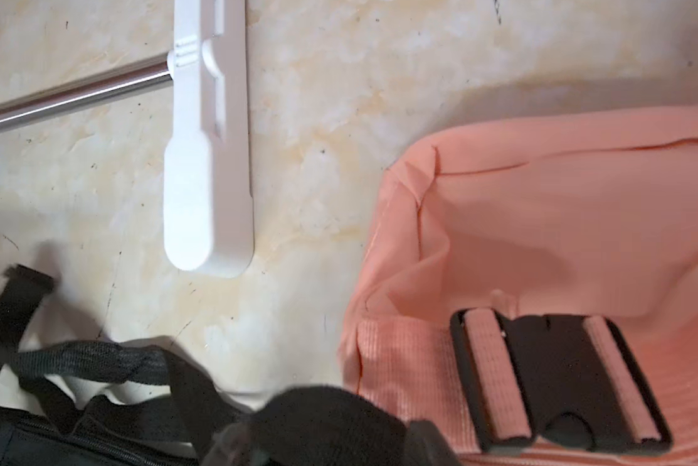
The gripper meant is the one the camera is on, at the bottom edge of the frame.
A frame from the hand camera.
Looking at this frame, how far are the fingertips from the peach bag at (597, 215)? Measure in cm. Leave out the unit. 16
